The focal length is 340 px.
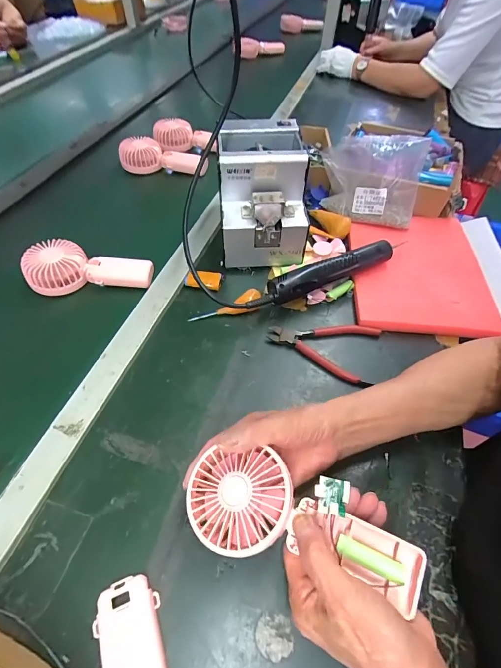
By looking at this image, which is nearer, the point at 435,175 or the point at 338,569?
the point at 338,569

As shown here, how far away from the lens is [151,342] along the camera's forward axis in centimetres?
44.8

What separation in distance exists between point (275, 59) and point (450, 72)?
0.55 m

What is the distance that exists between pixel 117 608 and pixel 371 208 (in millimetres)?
595

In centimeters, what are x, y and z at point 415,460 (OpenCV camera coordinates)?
(17.7, 13.5, 36.0)

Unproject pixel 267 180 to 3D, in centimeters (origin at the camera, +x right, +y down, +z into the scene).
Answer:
(2.4, -21.7, 47.7)

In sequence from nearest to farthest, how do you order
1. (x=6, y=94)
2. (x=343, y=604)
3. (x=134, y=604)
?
1. (x=343, y=604)
2. (x=134, y=604)
3. (x=6, y=94)

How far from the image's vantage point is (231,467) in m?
0.29

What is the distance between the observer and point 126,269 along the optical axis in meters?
0.50

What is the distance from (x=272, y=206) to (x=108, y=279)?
0.26 m

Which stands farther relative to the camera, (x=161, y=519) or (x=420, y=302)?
(x=420, y=302)

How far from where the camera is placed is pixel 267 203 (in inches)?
18.31

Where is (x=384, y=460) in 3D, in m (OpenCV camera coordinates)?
(0.144, 0.135, 0.359)

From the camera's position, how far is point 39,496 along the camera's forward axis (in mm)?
331

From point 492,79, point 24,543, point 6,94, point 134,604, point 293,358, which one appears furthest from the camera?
point 6,94

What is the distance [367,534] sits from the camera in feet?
0.86

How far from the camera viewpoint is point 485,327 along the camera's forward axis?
447 millimetres

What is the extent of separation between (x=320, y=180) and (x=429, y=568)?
607 millimetres

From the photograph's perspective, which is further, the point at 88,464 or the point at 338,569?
the point at 88,464

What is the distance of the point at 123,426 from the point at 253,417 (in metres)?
0.16

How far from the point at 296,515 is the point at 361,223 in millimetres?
474

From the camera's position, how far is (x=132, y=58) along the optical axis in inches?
51.77

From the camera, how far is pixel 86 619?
0.28m
